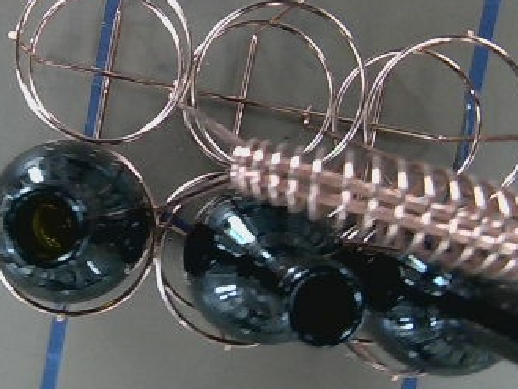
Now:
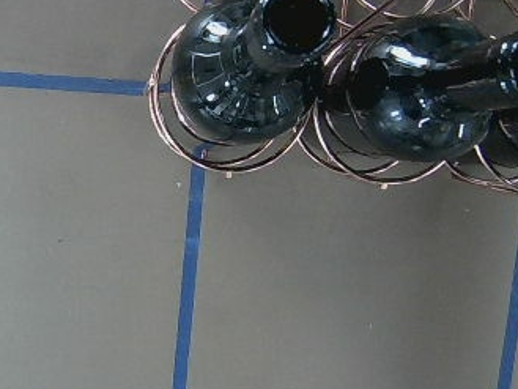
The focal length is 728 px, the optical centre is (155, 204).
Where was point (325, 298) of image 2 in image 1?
out of view
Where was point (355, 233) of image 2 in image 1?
[228, 366]
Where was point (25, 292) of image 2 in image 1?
out of view
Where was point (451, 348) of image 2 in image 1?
out of view
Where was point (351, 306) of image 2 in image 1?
out of view
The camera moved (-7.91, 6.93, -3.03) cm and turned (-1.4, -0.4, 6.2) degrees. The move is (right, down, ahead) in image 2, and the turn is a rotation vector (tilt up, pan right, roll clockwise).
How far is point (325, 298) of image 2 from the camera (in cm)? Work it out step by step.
In image 1: out of view, so can't triangulate
Estimated depth ≈ 52.4 cm
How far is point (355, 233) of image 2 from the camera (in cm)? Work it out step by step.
In image 1: (228, 366)
Lens distortion: small
With the camera's turn undone = (228, 366) rotated by (1.4, 0.4, -6.2) degrees = (249, 339)
Parallax in x = 249 − 355 = -106 px
Pixels from centre = 249 − 155 = 94 px
Depth = (focal length × move right − pixels from centre × move ahead) ÷ parallax = (728 × (-7.91) − 94 × (-3.03)) ÷ (-106) = (-5758.48 − (-284.82)) ÷ (-106) = -5473.66 ÷ (-106) = 51.6 cm
